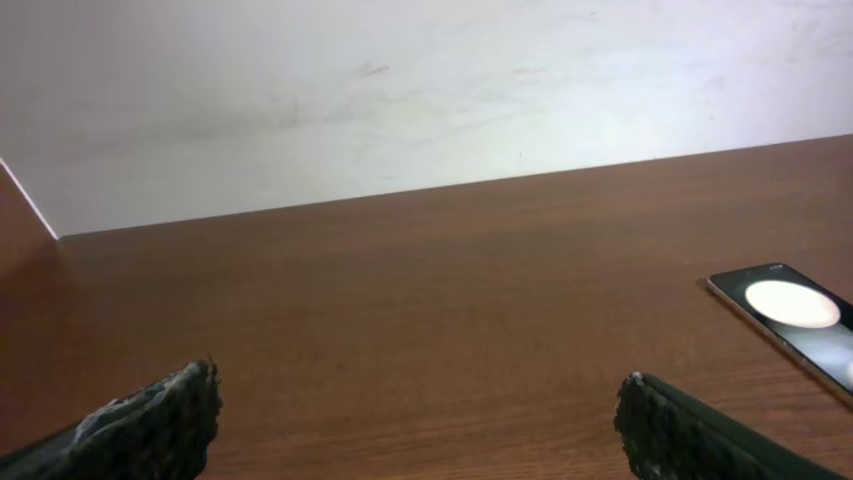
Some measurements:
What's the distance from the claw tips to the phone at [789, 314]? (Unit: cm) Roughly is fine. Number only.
36
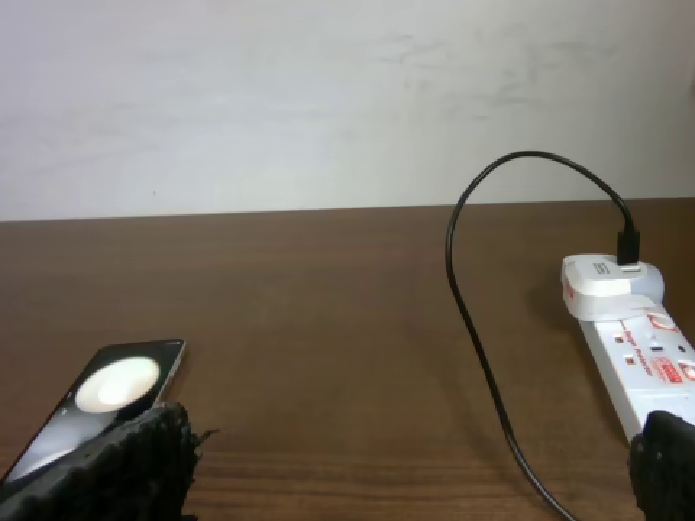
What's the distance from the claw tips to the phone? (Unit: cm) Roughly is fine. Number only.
34
